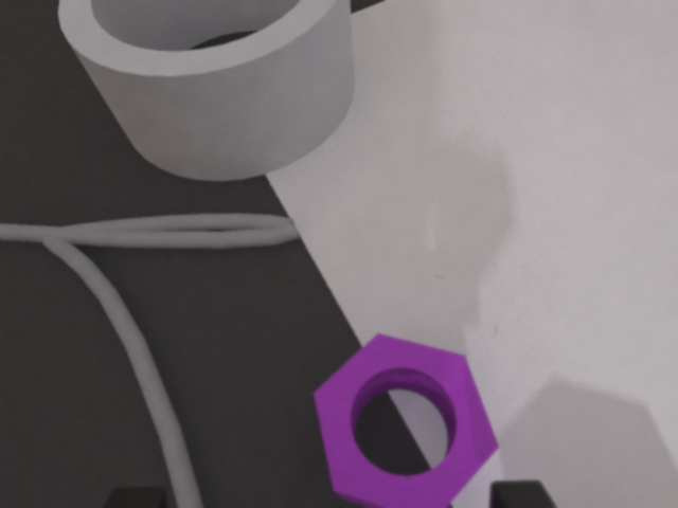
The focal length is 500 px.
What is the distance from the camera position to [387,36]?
0.723ft

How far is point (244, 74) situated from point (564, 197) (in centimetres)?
11.2

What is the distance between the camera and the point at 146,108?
0.159m

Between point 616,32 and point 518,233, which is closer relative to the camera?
point 518,233

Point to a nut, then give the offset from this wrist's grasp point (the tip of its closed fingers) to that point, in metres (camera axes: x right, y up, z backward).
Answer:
(424,380), offset (0.024, 0.017, -0.027)

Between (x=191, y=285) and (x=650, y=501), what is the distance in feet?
0.465

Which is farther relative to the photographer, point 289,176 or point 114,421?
point 289,176

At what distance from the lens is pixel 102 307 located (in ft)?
0.540

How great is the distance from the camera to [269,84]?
0.155m

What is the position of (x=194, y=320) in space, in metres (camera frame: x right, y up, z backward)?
(-0.046, -0.021, -0.160)

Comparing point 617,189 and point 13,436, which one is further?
point 617,189

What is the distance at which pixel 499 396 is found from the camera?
0.457 ft

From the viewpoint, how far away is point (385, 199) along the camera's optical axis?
0.176 metres

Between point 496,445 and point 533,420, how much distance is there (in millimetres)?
27

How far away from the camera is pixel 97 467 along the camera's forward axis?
13.9 cm

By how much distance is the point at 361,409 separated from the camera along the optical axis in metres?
0.139

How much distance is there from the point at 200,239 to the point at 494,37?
0.491 ft

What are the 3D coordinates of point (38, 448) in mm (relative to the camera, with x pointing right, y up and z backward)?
(-85, -55, -143)
